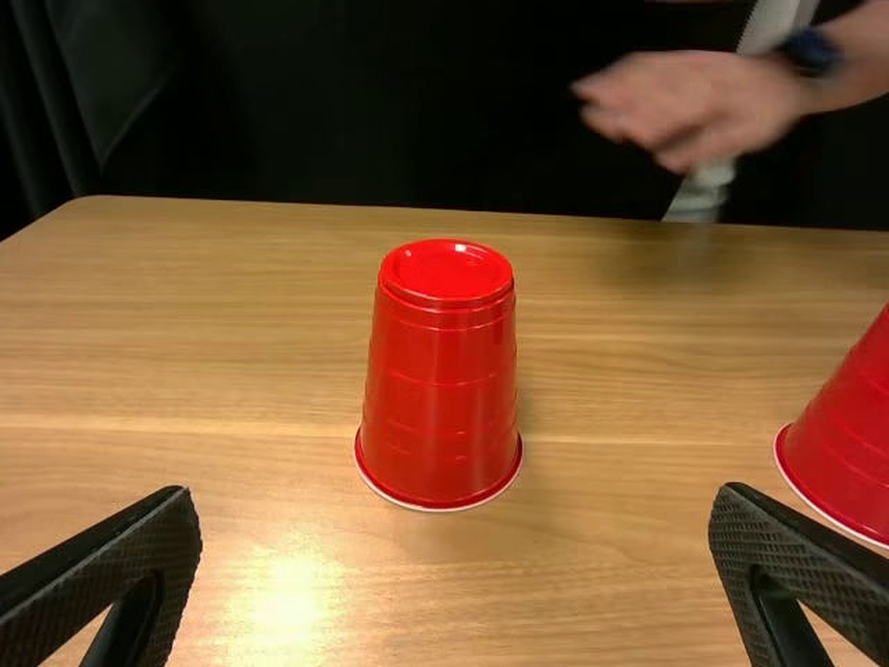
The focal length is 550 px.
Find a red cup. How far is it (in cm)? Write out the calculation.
Location: (436, 443)
Edge pixels: (438, 239), (438, 510)
Size in pixels = 510 - 239 = 271 px
Actual size ~ 13.5 cm
Distance from the camera = focal length * actual size / size in pixels = 550 * 13.5 / 271 = 27.4 cm
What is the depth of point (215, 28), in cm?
60.2
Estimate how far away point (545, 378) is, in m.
0.37
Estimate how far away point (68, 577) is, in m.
0.06
